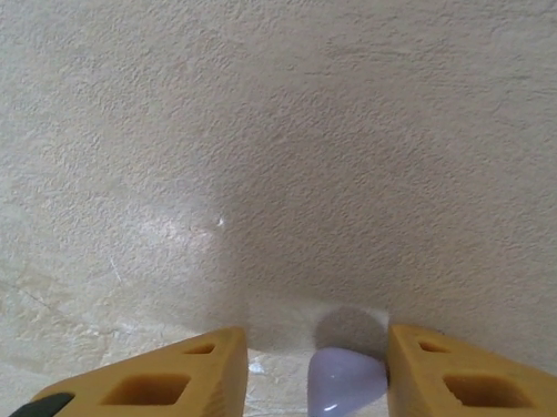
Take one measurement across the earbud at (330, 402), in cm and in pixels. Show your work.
True span ≈ 1.3 cm
Edges: (307, 402), (372, 402)
Span in pixels = 372 - 307 = 65 px
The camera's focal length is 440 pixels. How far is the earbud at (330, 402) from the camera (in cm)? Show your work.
Depth = focal length * true span / span in pixels = 440 * 1.3 / 65 = 8.8 cm
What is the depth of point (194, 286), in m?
0.096
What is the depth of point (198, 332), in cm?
10.1
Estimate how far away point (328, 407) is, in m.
0.086
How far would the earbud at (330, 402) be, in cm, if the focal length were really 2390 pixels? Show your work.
Depth = focal length * true span / span in pixels = 2390 * 1.3 / 65 = 47.8 cm
